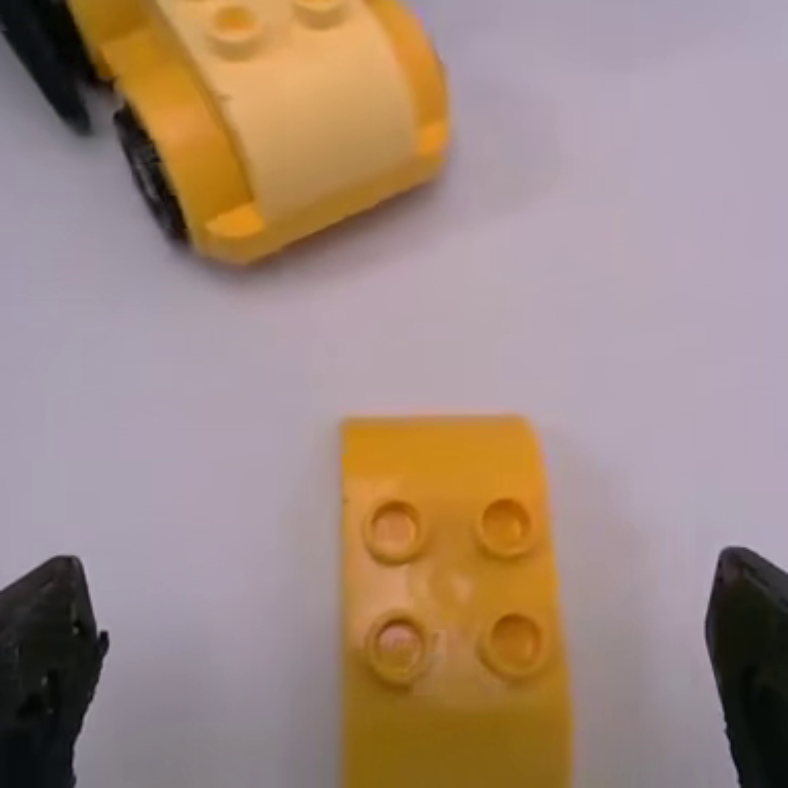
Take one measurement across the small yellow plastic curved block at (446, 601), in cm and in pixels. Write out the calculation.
Actual size ≈ 3.0 cm
Opposite edges: (342, 601), (558, 601)
Size in the image = 558 - 342 = 216 px
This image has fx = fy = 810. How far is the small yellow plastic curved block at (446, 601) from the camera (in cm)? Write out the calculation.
Distance = focal length · actual size / size in the image = 810 · 3.0 / 216 = 11.2 cm
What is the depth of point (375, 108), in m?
0.14
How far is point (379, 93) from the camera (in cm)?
14.1
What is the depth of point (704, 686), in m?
0.13
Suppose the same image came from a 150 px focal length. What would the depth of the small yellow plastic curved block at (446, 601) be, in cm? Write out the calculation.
Distance = focal length · actual size / size in the image = 150 · 3.0 / 216 = 2.1 cm
